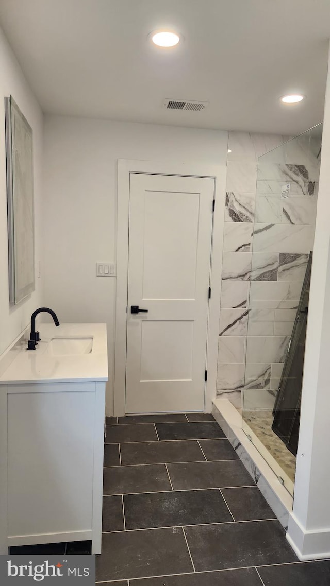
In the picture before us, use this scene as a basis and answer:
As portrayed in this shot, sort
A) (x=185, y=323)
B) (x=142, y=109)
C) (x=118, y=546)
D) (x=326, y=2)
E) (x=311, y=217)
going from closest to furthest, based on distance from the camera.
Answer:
(x=326, y=2) → (x=118, y=546) → (x=311, y=217) → (x=142, y=109) → (x=185, y=323)

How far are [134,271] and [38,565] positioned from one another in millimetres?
2040

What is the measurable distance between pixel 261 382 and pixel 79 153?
2213 millimetres

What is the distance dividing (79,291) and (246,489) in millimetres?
1841

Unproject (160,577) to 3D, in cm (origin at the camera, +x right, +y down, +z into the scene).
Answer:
(-2, 125, 175)

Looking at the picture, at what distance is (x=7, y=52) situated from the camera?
1.90 meters

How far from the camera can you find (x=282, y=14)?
1.61m

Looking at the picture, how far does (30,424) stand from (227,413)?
184 cm

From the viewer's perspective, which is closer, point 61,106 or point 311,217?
point 311,217

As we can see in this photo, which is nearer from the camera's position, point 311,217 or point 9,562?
point 9,562

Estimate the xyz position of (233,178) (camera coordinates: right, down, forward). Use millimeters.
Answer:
(562, -932, 3277)

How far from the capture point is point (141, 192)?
3.17 metres

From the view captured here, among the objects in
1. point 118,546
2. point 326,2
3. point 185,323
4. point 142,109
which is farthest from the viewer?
point 185,323

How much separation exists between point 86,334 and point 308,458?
1.52 m

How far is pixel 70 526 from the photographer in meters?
1.86

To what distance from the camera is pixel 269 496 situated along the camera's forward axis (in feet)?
7.46

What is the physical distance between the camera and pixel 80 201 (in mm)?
3104

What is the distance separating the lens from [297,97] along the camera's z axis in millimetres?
2432

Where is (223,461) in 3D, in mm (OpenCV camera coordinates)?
(395, 1145, 2730)

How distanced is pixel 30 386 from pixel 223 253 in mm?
2055

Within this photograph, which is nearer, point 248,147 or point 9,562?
point 9,562

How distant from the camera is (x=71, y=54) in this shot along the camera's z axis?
2.02m

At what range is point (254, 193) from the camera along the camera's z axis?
10.9 ft
